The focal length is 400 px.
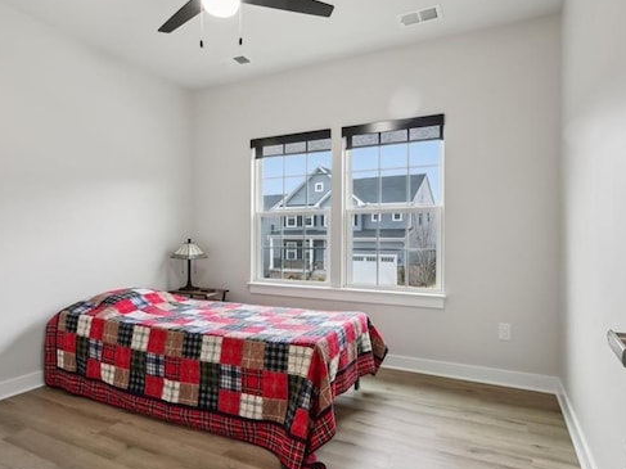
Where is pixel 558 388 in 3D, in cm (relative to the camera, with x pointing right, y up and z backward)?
(176, -111, -290)

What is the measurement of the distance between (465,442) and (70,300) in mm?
3072

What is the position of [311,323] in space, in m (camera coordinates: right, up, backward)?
(-0.01, -0.59, -2.66)

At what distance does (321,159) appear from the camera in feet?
12.6

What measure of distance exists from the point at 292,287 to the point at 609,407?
2.69 m

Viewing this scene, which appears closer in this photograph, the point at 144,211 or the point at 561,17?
the point at 561,17

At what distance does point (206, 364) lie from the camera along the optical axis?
7.73 ft

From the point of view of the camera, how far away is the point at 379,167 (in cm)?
361

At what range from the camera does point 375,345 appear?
2.94 meters

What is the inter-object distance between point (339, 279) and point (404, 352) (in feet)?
2.78

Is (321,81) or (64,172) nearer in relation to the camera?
(64,172)

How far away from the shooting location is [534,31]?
301 centimetres

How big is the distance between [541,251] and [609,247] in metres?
1.46

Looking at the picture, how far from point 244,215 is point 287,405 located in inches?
95.7

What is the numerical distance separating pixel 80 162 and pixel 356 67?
2.54 meters

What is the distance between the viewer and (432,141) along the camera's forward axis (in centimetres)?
340

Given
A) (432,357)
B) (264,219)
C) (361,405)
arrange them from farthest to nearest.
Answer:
(264,219)
(432,357)
(361,405)

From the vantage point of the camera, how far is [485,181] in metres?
3.18

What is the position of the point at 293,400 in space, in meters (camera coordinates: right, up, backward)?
(-0.10, -0.87, -2.08)

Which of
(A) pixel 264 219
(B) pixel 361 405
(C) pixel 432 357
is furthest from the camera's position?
(A) pixel 264 219

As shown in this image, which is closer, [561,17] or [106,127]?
[561,17]

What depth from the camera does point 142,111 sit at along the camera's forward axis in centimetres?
385

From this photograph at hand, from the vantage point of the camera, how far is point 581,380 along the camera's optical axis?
84.5 inches
